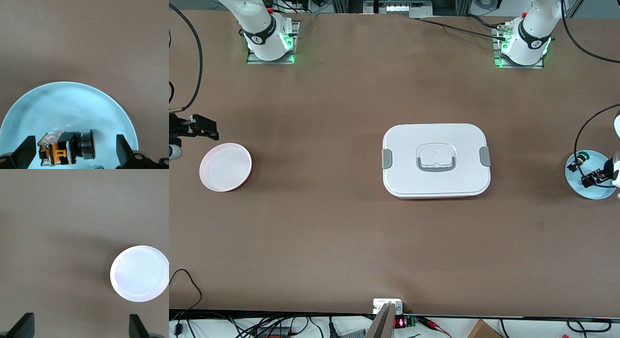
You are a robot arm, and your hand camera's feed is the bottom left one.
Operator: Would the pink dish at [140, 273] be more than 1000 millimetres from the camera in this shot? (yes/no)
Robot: No
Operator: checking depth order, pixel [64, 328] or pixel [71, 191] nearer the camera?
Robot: Pixel [71, 191], I think.
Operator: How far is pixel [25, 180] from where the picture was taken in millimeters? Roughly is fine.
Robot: Its depth is about 493 millimetres.
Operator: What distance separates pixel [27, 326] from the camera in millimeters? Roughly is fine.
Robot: Estimated at 136 millimetres.
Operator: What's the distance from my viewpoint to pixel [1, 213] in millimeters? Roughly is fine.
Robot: Around 525 millimetres.
